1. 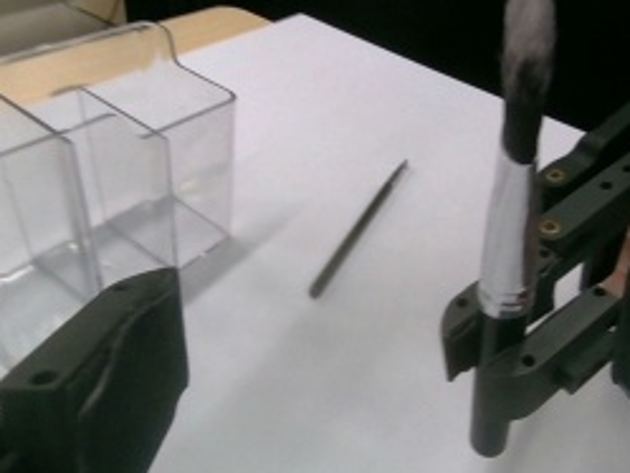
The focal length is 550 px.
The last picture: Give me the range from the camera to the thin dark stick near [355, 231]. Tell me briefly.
Maybe 32.3 cm.

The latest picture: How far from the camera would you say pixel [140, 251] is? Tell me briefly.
I'd say 25.3 cm.

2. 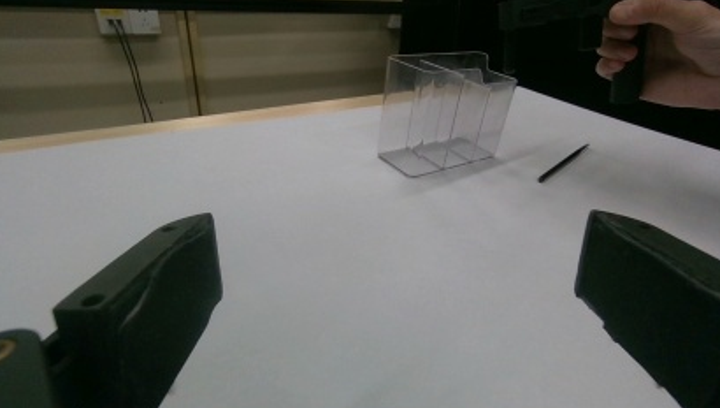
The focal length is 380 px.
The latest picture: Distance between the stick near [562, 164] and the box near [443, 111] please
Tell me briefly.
My estimate is 17.2 cm.

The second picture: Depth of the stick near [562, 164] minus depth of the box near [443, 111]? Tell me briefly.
Looks like 7.7 cm.

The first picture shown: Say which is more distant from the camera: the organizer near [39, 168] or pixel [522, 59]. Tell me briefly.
The organizer near [39, 168] is deeper.

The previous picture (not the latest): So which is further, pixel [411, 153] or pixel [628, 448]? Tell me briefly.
pixel [411, 153]

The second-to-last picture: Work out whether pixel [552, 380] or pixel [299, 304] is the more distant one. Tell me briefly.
I think pixel [299, 304].

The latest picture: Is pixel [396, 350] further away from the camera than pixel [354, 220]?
no

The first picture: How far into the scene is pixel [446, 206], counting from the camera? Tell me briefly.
Estimated at 35.7 cm.

